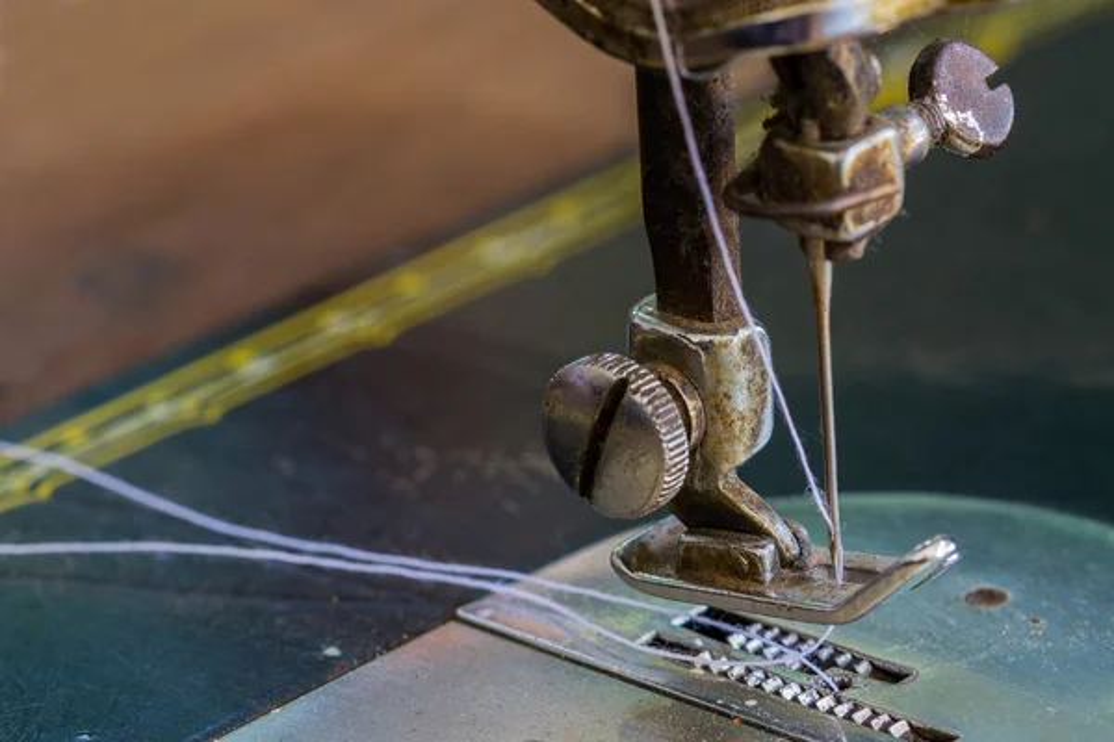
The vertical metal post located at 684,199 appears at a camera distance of 19.1 centimetres.
